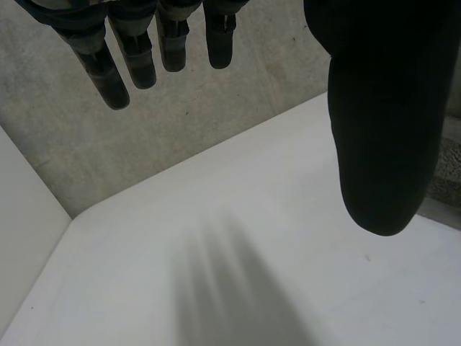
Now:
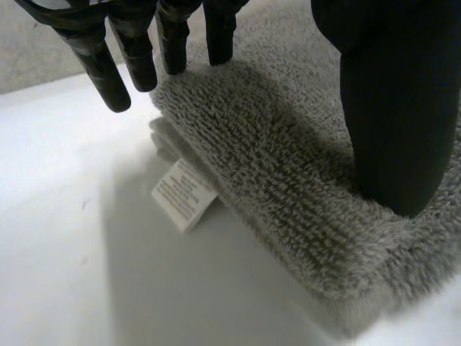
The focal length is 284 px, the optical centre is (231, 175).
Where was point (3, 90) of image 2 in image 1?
[164, 167]
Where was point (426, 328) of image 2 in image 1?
out of view
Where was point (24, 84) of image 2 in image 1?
[178, 160]
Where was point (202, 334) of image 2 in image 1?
out of view
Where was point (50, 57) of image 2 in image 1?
[196, 135]
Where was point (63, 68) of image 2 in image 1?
[205, 142]
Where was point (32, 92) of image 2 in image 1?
[186, 165]
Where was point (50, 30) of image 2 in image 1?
[196, 115]
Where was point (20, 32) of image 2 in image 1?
[177, 121]
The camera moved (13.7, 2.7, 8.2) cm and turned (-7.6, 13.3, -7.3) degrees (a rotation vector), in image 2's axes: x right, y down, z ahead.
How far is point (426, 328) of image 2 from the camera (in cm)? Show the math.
Match in image 1: out of view, so can't triangulate
Estimated depth: about 25.2 cm
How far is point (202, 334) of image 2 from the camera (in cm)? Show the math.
Match in image 1: out of view, so can't triangulate
Estimated depth: about 27.3 cm
